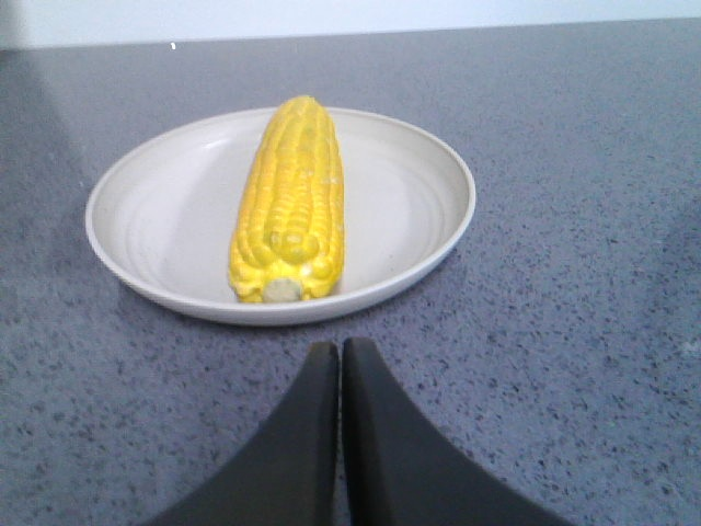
viewer distance to point 378,31: 59.2 centimeters.
point 225,365 distance from lens: 20.9 centimeters.
foreground pick, point 508,281 vs point 611,372: Point 611,372.
point 314,237 depth: 21.2 centimeters.
point 531,189 depth value: 30.4 centimeters.
measured distance point 531,189 to point 611,372: 13.0 centimeters.
distance point 314,237 to point 82,271: 12.2 centimeters.
